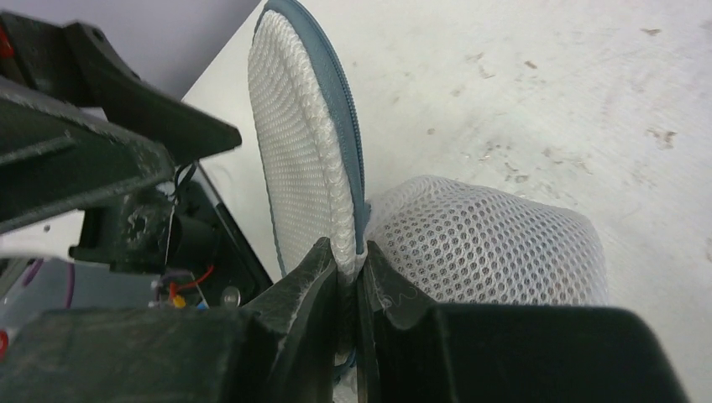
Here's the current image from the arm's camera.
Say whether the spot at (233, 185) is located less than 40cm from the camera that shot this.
no
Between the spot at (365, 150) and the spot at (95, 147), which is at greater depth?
the spot at (365, 150)
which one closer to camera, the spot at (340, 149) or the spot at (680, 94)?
the spot at (340, 149)
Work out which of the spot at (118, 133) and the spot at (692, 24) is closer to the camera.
the spot at (118, 133)
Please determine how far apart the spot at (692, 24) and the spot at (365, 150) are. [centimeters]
30cm
